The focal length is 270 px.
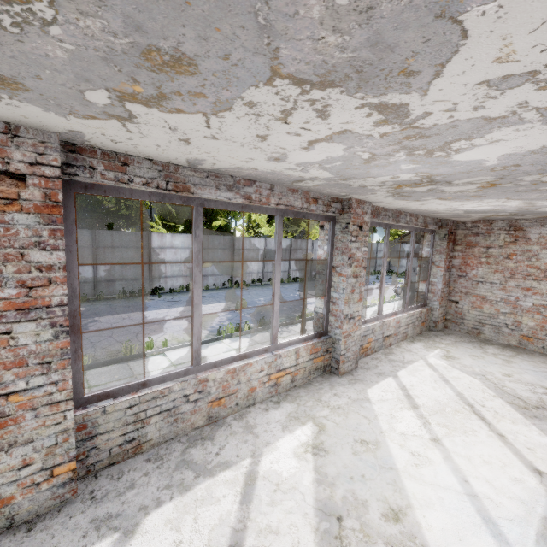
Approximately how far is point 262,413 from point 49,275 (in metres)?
3.06

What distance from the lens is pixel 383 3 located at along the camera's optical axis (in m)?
0.87

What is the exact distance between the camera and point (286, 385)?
4.45m

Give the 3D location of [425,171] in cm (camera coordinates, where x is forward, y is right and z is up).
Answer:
(280, 155, 105)

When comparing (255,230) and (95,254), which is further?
(255,230)

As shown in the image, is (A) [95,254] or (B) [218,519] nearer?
(B) [218,519]

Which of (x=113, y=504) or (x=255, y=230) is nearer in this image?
(x=113, y=504)

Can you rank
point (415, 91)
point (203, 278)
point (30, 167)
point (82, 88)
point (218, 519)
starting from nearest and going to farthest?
point (415, 91) → point (82, 88) → point (30, 167) → point (218, 519) → point (203, 278)

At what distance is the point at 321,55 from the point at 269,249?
21.4 m

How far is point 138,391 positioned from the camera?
3066 mm

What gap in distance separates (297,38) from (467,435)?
15.3ft

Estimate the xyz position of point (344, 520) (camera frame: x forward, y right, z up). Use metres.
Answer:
(2.43, 0.63, -2.19)

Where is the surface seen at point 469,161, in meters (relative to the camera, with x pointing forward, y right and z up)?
(2.41, 1.73, 0.99)

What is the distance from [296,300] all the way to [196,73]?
15.7m

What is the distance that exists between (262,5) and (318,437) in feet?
12.9

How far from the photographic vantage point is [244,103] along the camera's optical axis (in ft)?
5.08

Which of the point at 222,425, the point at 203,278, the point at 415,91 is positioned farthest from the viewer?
the point at 203,278

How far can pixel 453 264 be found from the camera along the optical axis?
7977 millimetres

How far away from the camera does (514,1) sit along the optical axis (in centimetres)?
84

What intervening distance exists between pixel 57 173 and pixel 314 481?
368 cm

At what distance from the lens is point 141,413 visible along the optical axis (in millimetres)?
3014

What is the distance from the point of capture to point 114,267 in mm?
15727

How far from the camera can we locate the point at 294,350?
446 cm
